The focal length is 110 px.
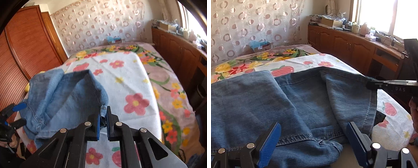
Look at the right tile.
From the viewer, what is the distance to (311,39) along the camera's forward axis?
7.164ft

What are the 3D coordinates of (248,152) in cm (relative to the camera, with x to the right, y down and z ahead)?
(-4.8, 4.7, 5.6)

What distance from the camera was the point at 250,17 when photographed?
4.658 feet

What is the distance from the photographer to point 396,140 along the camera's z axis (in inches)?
6.70

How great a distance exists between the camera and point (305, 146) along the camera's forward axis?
0.126 m

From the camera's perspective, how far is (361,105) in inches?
8.35

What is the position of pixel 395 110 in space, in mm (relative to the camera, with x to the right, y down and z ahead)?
(234, 68, 248)

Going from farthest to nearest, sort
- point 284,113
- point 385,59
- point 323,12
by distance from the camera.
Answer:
1. point 323,12
2. point 385,59
3. point 284,113

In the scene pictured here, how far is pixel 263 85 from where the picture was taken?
212 mm

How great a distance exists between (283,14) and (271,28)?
13.55 inches

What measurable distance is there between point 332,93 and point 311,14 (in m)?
2.332

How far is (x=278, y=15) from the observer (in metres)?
1.687

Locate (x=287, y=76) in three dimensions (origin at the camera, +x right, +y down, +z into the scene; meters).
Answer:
(-0.073, -0.021, 0.290)

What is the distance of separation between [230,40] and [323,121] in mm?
2101

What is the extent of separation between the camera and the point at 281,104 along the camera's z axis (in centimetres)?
18.5

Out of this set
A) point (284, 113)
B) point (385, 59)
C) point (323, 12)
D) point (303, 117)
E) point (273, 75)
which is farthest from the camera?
point (323, 12)

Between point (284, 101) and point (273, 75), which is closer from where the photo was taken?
point (284, 101)

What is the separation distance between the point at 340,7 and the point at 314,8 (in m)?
0.563

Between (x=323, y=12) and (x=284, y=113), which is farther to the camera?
(x=323, y=12)

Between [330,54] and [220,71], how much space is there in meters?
1.664

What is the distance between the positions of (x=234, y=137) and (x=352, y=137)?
0.558ft

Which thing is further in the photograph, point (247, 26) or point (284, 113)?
point (247, 26)

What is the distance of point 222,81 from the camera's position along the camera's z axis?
195 millimetres
